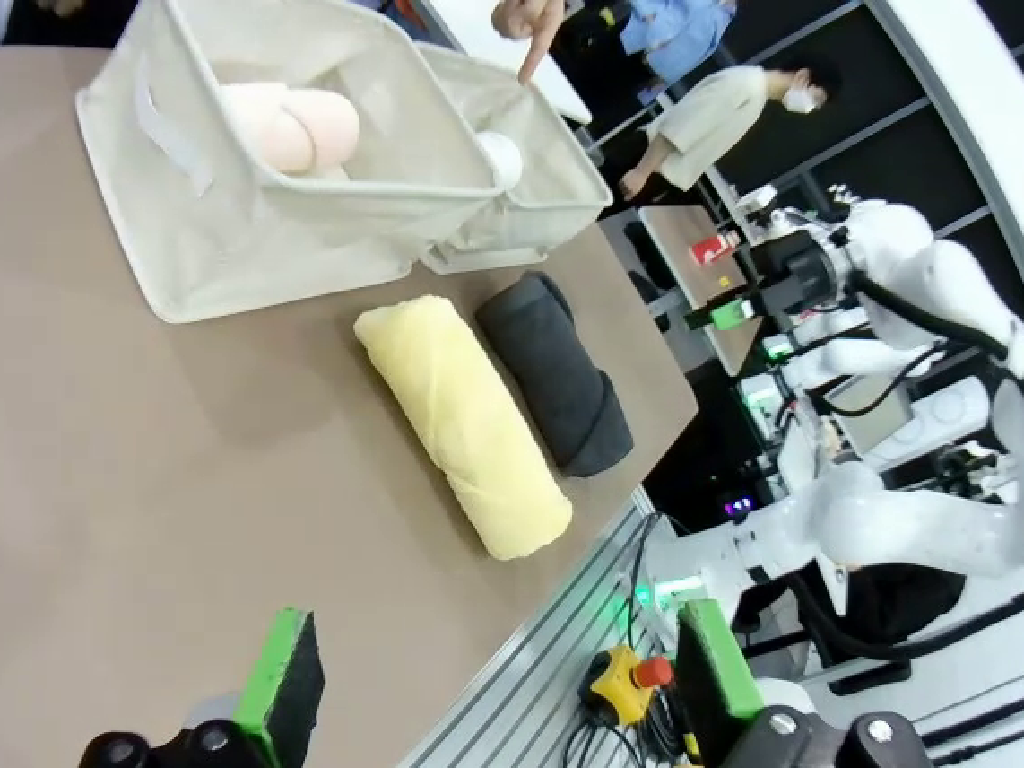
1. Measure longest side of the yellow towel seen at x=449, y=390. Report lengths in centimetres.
Estimated 21 centimeters.
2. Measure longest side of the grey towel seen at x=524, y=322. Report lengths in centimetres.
Estimated 20 centimeters.
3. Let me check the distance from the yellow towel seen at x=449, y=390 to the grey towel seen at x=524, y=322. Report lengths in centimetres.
That's roughly 17 centimeters.
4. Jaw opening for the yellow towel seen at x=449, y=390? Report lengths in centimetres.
That'd be about 8 centimeters.
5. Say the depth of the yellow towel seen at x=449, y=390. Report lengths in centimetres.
Around 48 centimeters.
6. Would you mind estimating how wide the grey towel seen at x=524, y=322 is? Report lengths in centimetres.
It's about 8 centimeters across.
